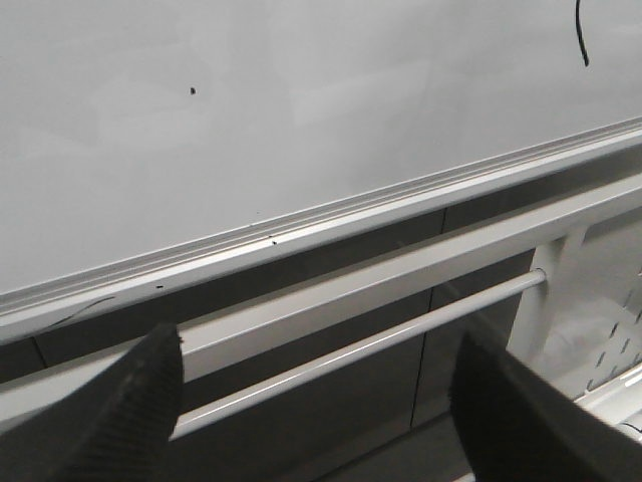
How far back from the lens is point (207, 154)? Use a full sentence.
The z-distance from the camera to point (207, 154) is 18.2 centimeters.
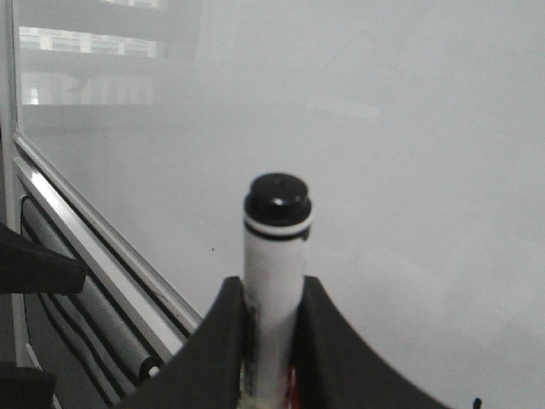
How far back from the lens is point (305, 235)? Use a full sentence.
The z-distance from the camera to point (305, 235) is 8.9 centimeters.
